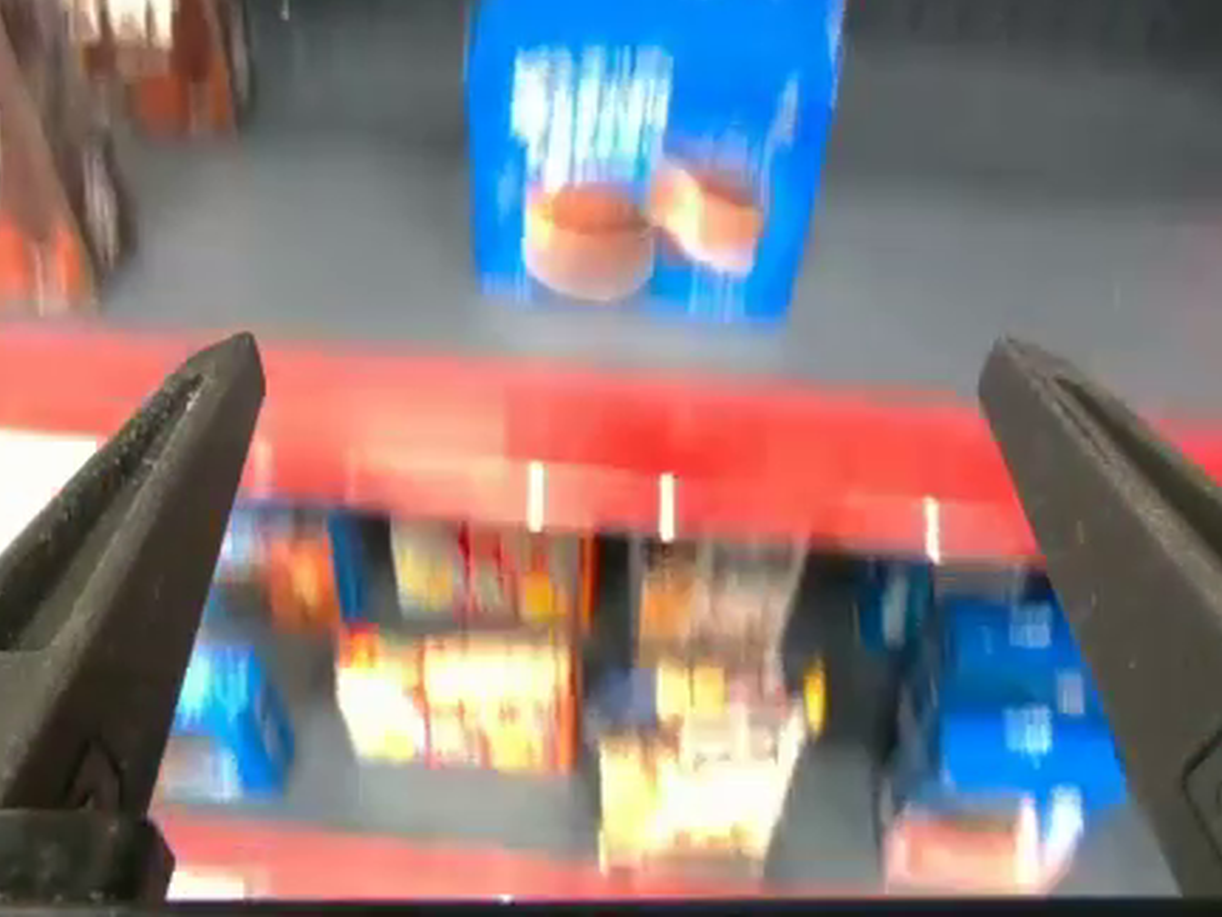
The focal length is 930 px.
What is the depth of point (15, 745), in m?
0.07
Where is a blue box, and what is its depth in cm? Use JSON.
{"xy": [652, 108], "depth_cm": 27.3}
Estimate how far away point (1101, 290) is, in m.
0.33
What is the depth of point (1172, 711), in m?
0.09
